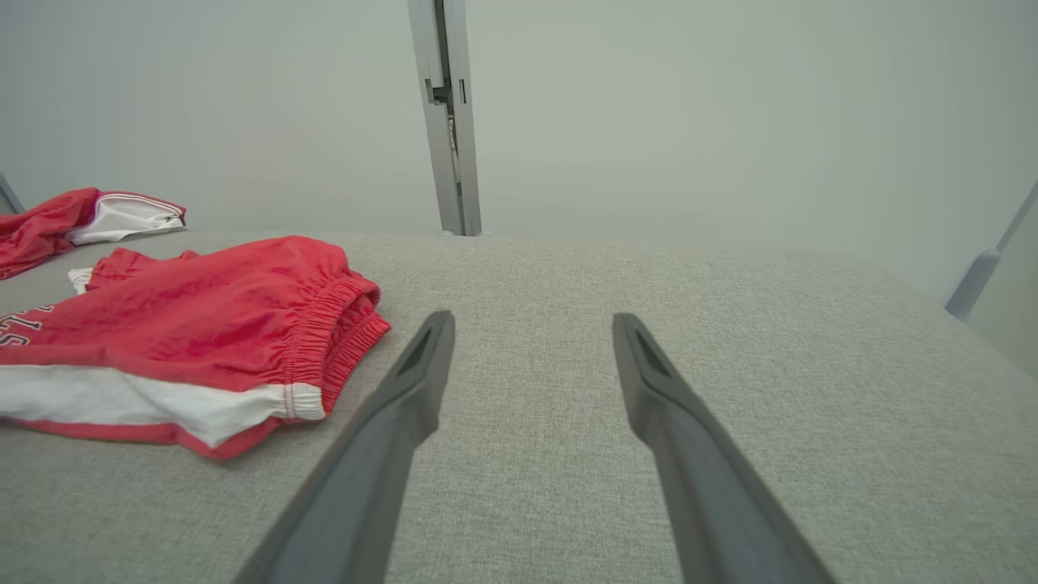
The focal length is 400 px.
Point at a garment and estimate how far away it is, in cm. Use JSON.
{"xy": [87, 216], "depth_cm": 47.4}
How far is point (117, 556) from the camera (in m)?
0.169
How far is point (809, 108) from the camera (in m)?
0.599
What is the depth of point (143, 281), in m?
0.263
